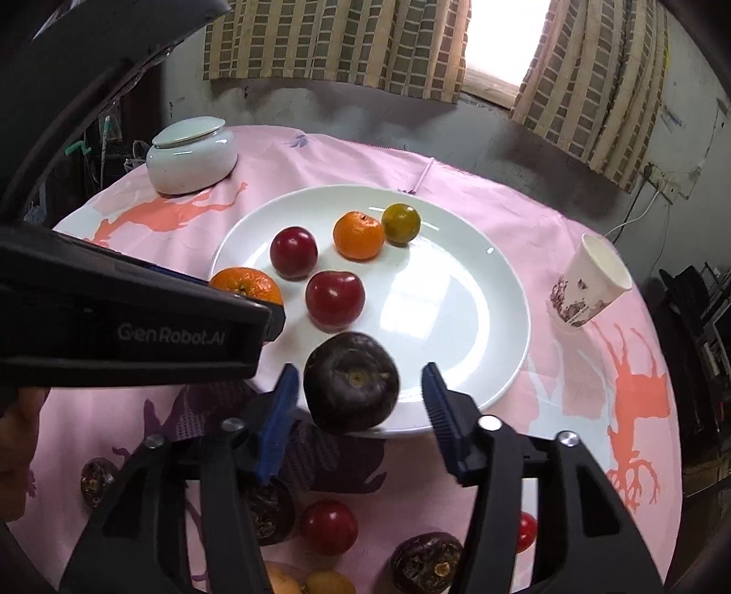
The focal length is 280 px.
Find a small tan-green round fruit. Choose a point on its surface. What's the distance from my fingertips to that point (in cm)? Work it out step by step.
Where the fingertips would meet: pixel (364, 376), depth ~ 12.9 cm
Small tan-green round fruit: pixel (402, 221), depth ~ 25.4 cm
Forward = object depth - fingertip depth = 25.4 - 12.9 = 12.5 cm
Right of the fingertips ~ 3.6 cm
Down from the fingertips ~ -10.8 cm
Total distance = sqrt(forward**2 + right**2 + down**2) = sqrt(12.5**2 + 3.6**2 + (-10.8)**2) = 16.9 cm
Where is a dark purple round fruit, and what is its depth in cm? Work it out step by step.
Position in the image: (351, 376)
Opposite edges: (305, 394), (397, 370)
Apparent span = sqrt((397 - 305)**2 + (394 - 370)**2) = 95 px
Physical span ~ 4.2 cm
Distance from the camera = focal length * physical span / apparent span = 280 * 4.2 / 95 = 12.4 cm
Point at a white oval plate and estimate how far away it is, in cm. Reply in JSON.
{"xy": [445, 299], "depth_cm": 23.4}
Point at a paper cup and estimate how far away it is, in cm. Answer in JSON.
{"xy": [595, 277], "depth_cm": 18.4}
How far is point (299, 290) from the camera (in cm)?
21.9
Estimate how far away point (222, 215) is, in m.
0.274
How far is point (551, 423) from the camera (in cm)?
16.7
